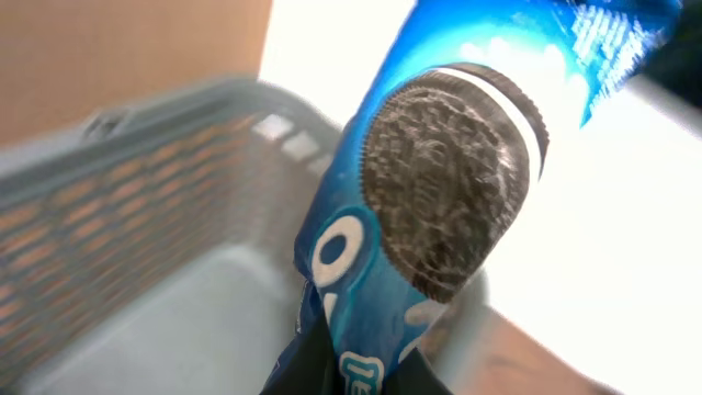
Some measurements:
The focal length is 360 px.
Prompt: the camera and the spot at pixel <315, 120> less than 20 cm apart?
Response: no

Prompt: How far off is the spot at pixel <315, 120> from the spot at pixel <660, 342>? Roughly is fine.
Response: about 57 cm

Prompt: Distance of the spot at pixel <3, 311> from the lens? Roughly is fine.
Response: about 27 cm

